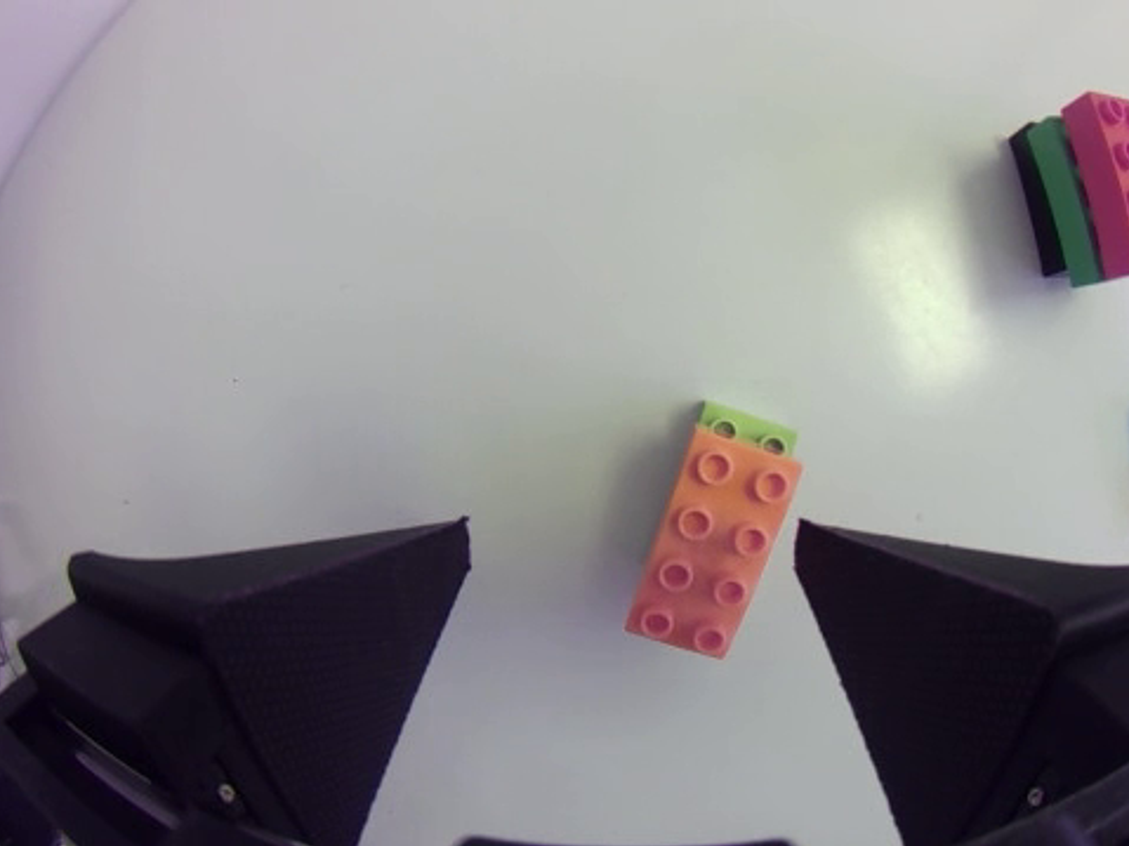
width of the orange brick in scene (m)	0.030
the orange brick z-depth (m)	0.142
